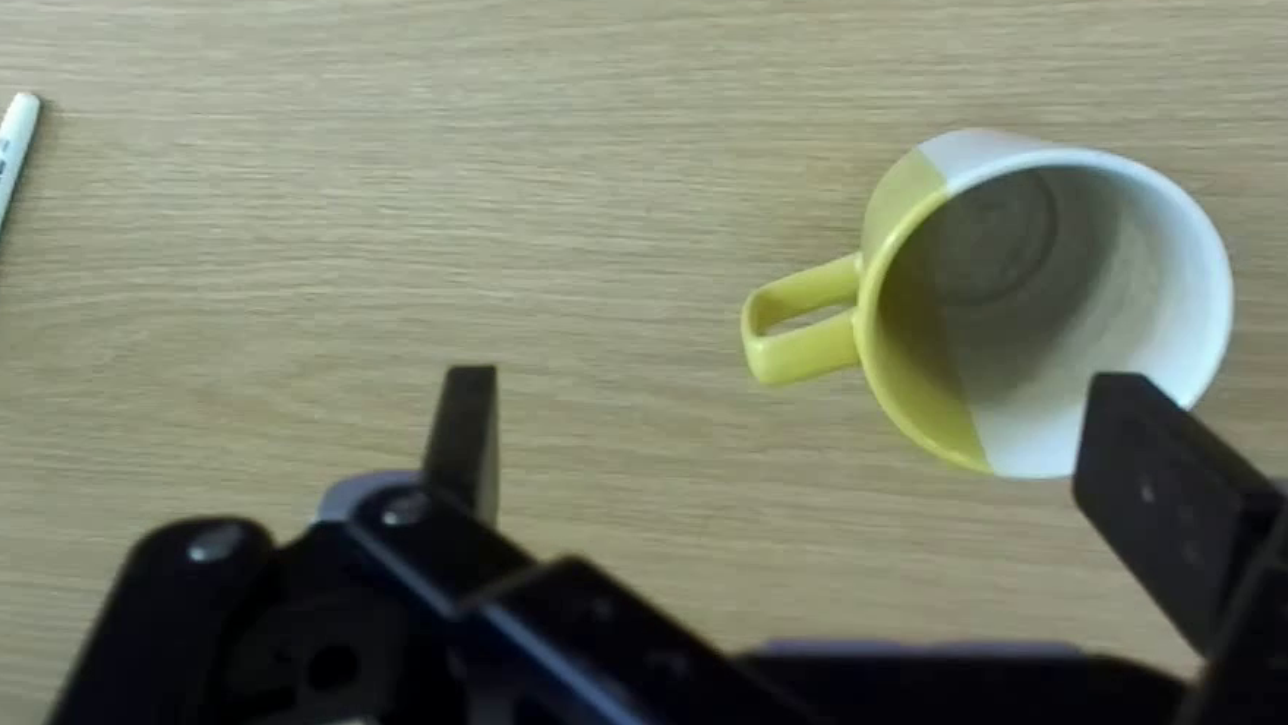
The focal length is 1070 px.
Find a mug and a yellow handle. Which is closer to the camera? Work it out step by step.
Mug: at (1035, 276), depth ≈ 39.0 cm
Yellow handle: at (801, 353), depth ≈ 32.6 cm
Depths: 32.6 < 39.0
Closer to the camera: yellow handle
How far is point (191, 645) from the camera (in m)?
0.093
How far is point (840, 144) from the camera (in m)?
0.393
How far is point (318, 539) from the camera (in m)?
0.118
